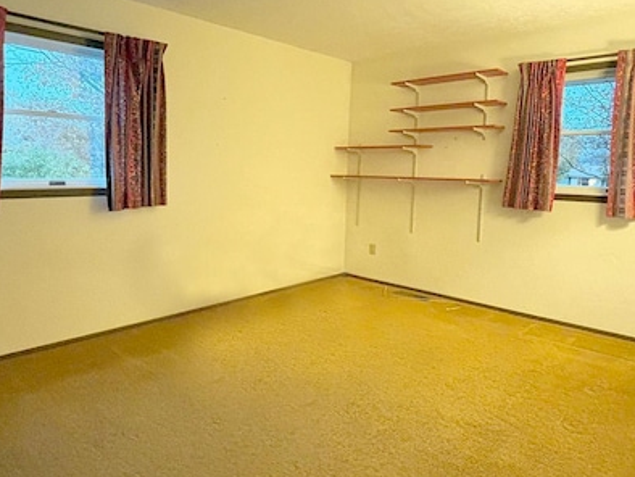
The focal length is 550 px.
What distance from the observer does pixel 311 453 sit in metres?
2.28

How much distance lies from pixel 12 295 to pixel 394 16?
324 cm

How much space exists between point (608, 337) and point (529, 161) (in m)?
1.45

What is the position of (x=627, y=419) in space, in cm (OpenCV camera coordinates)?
(155, 91, 270)

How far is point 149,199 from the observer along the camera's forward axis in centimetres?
391

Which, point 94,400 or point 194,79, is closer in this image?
point 94,400

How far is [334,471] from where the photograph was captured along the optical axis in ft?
7.04

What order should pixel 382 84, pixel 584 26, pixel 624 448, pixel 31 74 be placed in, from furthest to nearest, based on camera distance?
pixel 382 84 → pixel 584 26 → pixel 31 74 → pixel 624 448

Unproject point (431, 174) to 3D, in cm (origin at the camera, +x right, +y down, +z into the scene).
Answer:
(105, -57, 516)

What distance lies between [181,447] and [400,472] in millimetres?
944

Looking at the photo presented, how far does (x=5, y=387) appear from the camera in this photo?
2.90 meters

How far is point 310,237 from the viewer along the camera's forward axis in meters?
5.53

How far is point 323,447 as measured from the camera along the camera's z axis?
2336 millimetres

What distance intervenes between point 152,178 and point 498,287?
9.77ft

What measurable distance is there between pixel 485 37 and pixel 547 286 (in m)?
2.08

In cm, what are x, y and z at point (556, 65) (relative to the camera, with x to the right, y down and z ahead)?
(176, -126, 422)

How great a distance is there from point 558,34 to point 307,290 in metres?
2.95

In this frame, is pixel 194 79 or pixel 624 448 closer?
pixel 624 448

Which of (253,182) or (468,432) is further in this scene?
(253,182)

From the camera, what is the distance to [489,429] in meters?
2.55

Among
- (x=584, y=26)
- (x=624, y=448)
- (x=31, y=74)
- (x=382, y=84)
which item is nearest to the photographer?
(x=624, y=448)

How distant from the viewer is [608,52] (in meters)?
4.07

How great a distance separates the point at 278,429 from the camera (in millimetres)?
2486
